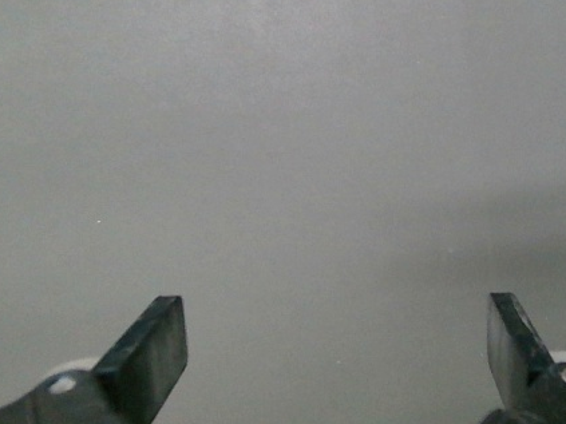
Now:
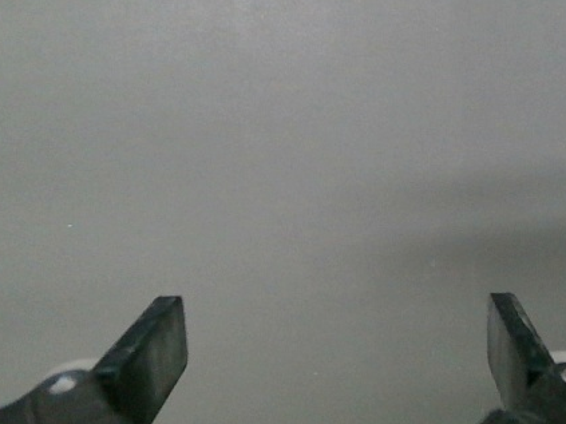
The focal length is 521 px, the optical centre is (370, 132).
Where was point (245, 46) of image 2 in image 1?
[260, 41]
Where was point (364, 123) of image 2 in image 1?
[378, 112]
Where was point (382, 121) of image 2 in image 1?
[395, 109]
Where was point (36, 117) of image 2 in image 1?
[64, 118]
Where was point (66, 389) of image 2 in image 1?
on the gripper
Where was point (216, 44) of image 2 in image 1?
[232, 41]
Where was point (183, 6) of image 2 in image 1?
[200, 5]
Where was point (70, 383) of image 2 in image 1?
on the gripper
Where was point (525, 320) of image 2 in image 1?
on the gripper
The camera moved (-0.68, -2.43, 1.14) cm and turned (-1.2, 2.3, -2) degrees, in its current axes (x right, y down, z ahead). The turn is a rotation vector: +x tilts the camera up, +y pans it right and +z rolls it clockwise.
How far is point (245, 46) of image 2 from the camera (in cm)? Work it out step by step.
Same point in image 1: (260, 41)
Lens distortion: small
Corrected for the turn = (260, 41) rotated by (1.2, -2.3, 2) degrees = (241, 25)
Parallax in y = 25 - 46 = -21 px
Pixels from centre = 25 - 132 = -107 px
Depth = (focal length * move down - pixels from centre * move ahead) / parallax = (521 * (-2.43) - (-107) * 1.14) / (-21) = (-1266.03 - (-121.98)) / (-21) = -1144.05 / (-21) = 54.5 cm
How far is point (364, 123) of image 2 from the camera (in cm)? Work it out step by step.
Same point in image 1: (378, 112)
Lens distortion: small
Corrected for the turn = (378, 112) rotated by (1.2, -2.3, 2) degrees = (358, 101)
Parallax in y = 101 - 123 = -22 px
Pixels from centre = 101 - 132 = -31 px
Depth = (focal length * move down - pixels from centre * move ahead) / parallax = (521 * (-2.43) - (-31) * 1.14) / (-22) = (-1266.03 - (-35.34)) / (-22) = -1230.69 / (-22) = 55.9 cm
